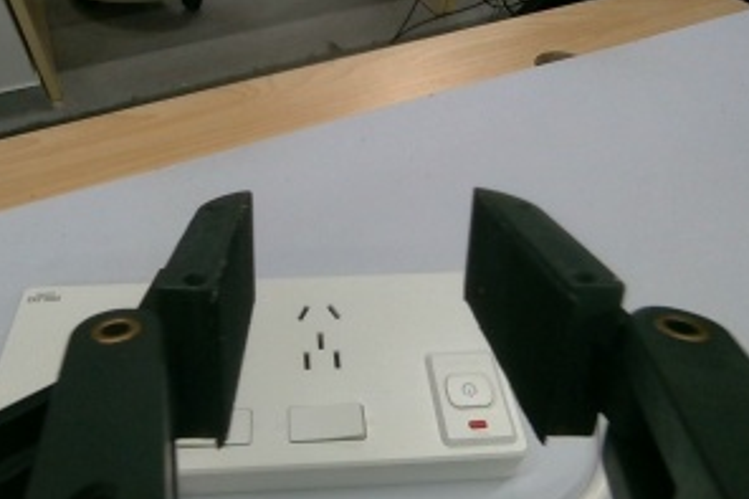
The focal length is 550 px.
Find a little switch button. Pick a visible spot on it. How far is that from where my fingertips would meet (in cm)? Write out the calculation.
Where the fingertips would meet: pixel (351, 239), depth ≈ 11.4 cm
Little switch button: pixel (320, 424), depth ≈ 21.2 cm
Ahead = object depth − fingertip depth = 21.2 − 11.4 = 9.8 cm
Right of the fingertips ≈ -0.3 cm
Down from the fingertips ≈ 7.8 cm
Distance = √(ahead² + right² + down²) = √(9.8² + (-0.3)² + 7.8²) = 12.5 cm
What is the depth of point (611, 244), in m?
0.306
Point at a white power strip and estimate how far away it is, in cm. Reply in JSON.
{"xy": [375, 404], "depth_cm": 21.8}
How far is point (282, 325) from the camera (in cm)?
24.2
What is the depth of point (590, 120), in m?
0.380
